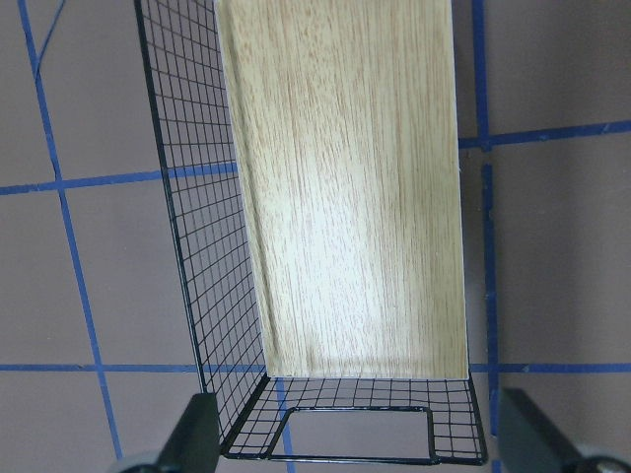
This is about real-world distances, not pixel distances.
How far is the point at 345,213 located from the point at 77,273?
1.286 feet

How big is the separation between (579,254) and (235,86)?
1.166 ft

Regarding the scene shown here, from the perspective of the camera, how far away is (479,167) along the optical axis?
1.450 feet

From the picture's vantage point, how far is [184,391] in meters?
0.57

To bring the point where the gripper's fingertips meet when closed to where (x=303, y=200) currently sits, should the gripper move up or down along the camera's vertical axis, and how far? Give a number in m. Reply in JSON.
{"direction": "up", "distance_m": 0.086}

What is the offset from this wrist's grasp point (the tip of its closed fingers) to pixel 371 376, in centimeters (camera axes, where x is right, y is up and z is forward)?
(3.1, -5.7, 21.6)

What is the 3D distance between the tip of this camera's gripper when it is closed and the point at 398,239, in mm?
194

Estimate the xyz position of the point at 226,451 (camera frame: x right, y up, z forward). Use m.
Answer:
(-0.080, -0.187, 0.401)

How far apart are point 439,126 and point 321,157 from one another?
8.5cm

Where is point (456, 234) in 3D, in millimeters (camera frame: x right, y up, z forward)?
(102, 3, 335)

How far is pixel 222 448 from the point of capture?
0.39m

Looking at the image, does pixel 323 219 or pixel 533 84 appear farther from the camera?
pixel 533 84

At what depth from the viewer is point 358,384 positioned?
1.698 feet

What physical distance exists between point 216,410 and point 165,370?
0.46 m

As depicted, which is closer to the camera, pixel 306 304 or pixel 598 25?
pixel 306 304

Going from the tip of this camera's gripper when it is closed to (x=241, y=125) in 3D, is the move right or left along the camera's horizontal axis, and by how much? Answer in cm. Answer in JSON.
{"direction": "left", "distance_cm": 7.0}

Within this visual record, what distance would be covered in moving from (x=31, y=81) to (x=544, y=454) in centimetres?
60.2

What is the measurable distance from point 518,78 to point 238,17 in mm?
259

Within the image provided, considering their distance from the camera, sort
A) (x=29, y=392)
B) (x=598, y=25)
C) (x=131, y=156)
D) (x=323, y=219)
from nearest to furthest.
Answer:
(x=323, y=219) → (x=598, y=25) → (x=131, y=156) → (x=29, y=392)

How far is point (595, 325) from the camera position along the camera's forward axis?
45.4 cm

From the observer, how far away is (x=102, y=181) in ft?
1.73

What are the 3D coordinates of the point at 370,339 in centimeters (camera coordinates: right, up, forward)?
(4.1, -8.0, 36.4)

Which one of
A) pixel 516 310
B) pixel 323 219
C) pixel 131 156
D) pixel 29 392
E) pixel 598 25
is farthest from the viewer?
pixel 29 392

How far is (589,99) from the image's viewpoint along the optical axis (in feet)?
1.35

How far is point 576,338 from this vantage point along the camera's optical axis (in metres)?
0.46

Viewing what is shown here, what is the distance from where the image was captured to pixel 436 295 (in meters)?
0.35

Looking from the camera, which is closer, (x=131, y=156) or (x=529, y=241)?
(x=529, y=241)
